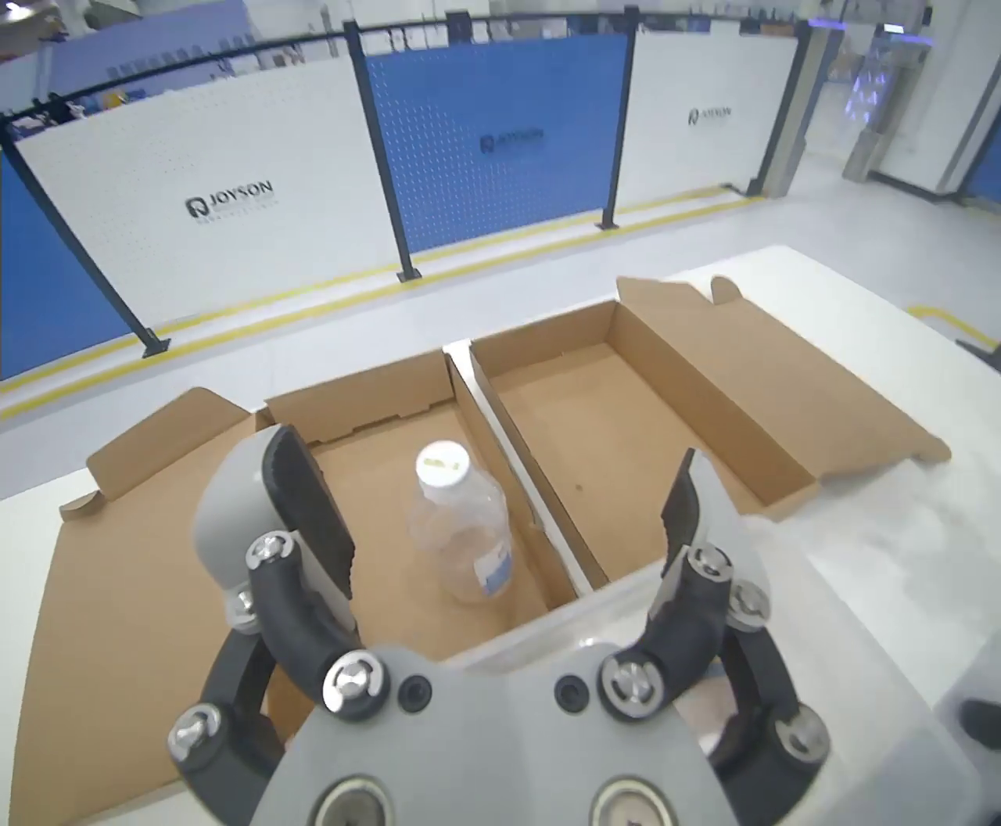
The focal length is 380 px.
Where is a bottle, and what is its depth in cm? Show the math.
Pixel: (465, 533)
Edge pixels: (411, 528), (508, 512)
Apparent span = √((508 − 411)² + (528 − 512)²) = 98 px
True span ≈ 6.2 cm
Depth = focal length × true span / apparent span = 380 × 6.2 / 98 = 24.0 cm
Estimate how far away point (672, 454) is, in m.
0.413
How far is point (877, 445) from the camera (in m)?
0.374
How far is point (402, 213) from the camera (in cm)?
214.2
